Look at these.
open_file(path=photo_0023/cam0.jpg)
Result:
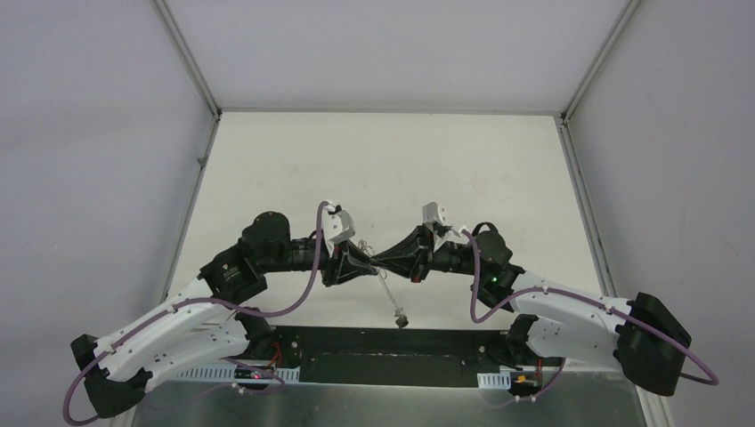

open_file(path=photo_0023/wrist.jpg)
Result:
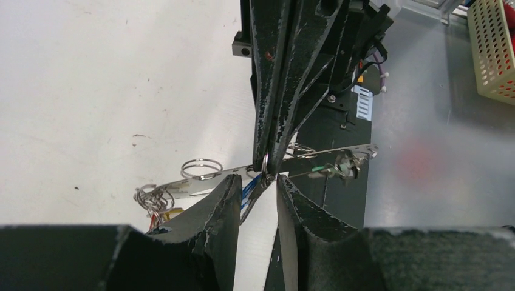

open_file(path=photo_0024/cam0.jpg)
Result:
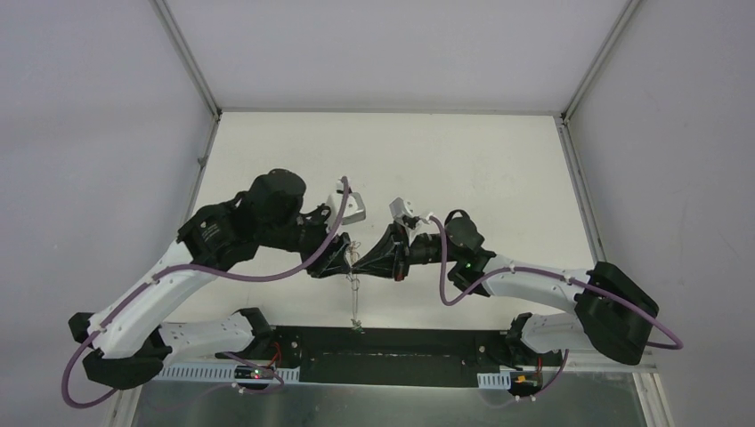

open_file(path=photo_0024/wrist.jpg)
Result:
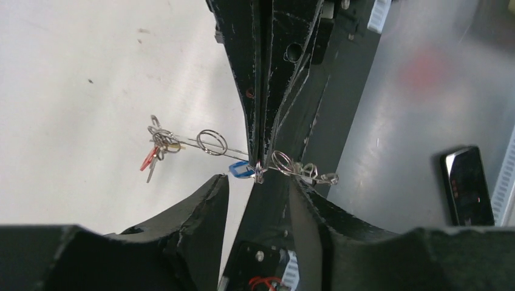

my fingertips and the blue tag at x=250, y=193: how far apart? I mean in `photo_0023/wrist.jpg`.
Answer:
9 mm
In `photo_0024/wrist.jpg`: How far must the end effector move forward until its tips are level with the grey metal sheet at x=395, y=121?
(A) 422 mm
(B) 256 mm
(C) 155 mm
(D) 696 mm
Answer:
B
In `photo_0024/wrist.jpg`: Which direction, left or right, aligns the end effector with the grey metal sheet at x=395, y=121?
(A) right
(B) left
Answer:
A
